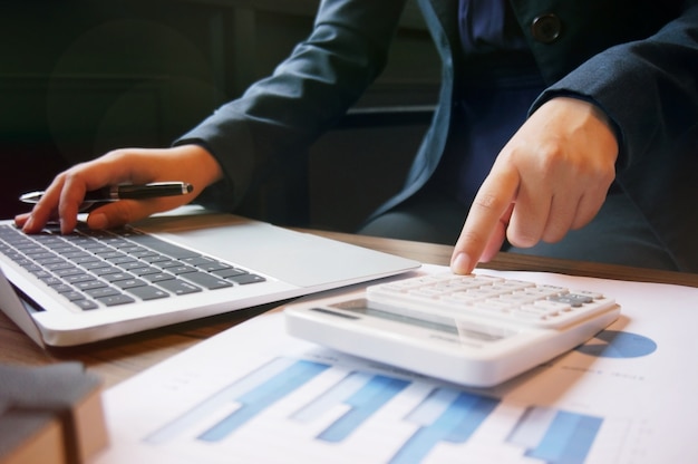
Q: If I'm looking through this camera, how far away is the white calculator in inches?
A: 18.3 inches
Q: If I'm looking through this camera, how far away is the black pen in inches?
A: 29.4 inches
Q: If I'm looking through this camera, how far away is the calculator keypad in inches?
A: 19.5 inches
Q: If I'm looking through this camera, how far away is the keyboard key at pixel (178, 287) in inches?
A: 21.1 inches
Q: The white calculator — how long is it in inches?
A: 6.2 inches
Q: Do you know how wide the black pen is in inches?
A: 0.4 inches
